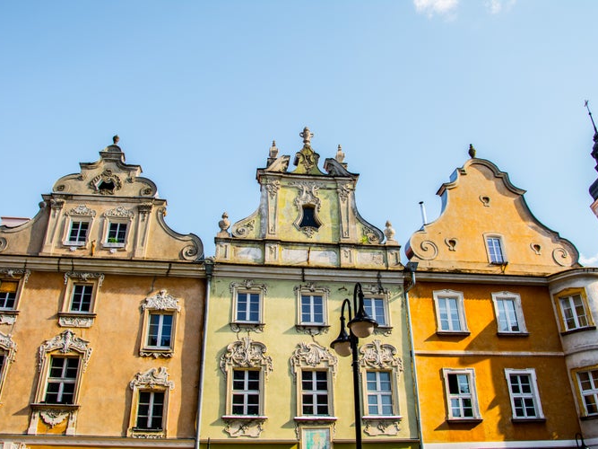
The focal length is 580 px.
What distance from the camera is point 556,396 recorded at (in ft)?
69.9

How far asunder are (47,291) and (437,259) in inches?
587

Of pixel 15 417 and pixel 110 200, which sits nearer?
pixel 15 417

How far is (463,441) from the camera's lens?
2002 centimetres

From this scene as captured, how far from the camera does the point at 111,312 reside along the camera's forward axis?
20.7m

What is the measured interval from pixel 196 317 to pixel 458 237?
1128 cm

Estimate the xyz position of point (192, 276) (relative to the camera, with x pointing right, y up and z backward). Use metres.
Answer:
(-3.96, -1.92, -21.63)

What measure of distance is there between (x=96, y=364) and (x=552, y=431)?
53.1 feet

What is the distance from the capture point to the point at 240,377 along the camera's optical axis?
66.1 ft

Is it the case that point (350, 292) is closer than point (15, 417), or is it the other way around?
point (15, 417)

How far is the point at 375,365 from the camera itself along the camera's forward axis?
819 inches

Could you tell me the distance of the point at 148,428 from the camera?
1891cm

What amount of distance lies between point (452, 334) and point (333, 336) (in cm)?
459

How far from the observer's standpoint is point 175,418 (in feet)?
63.0

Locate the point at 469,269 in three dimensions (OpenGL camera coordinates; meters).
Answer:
(6.93, -1.84, -23.44)

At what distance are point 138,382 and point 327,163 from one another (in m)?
11.8

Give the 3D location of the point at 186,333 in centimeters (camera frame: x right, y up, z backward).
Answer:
(-397, -386, -2063)

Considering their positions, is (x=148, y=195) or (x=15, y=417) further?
(x=148, y=195)

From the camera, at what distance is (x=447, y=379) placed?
828 inches

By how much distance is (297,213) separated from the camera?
23.7 m

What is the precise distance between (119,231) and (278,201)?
249 inches
